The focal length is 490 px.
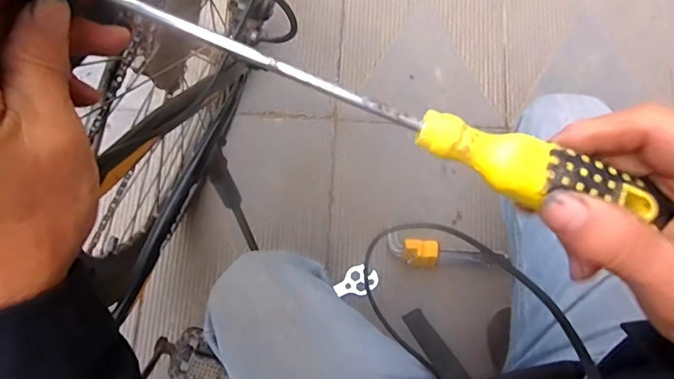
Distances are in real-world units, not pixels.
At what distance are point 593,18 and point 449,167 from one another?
0.388 meters

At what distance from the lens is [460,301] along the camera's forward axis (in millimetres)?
747

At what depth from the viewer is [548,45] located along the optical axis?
0.880 meters

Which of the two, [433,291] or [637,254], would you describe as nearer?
[637,254]

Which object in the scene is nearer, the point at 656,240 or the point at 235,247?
the point at 656,240

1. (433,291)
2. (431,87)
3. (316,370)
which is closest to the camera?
(316,370)

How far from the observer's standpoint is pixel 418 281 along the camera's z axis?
2.482ft

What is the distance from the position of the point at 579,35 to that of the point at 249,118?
0.610 m

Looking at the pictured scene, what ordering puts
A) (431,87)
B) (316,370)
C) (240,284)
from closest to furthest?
(316,370) → (240,284) → (431,87)

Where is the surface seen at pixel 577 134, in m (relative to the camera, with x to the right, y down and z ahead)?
(0.099, -0.023, 0.200)

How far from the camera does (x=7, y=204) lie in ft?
0.504

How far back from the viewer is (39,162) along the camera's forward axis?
15.8cm

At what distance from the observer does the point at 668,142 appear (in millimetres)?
181

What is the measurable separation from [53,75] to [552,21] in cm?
90.6

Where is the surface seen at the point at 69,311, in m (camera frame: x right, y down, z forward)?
(-0.103, 0.047, 0.188)

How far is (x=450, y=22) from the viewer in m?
0.889

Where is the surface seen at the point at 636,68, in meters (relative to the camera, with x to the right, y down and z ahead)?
(0.532, -0.214, 0.864)

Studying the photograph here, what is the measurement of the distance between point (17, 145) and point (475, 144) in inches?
6.33

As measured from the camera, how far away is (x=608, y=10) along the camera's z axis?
876 millimetres

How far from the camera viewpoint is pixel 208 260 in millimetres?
793

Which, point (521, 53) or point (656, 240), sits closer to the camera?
point (656, 240)

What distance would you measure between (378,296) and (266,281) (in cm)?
27.2

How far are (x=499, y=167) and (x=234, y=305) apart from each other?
424mm
